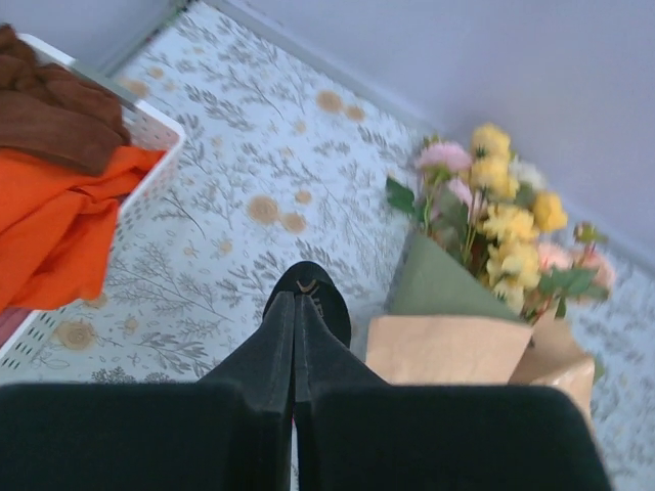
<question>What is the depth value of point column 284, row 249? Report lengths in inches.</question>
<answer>about 20.4 in</answer>
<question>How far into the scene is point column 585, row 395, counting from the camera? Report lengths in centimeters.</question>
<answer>about 44.7 cm</answer>
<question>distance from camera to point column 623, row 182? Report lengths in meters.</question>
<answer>about 0.615 m</answer>
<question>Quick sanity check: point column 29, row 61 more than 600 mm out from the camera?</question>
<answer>no</answer>
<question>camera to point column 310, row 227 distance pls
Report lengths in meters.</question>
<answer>about 0.539 m</answer>
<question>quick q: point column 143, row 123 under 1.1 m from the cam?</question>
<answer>yes</answer>
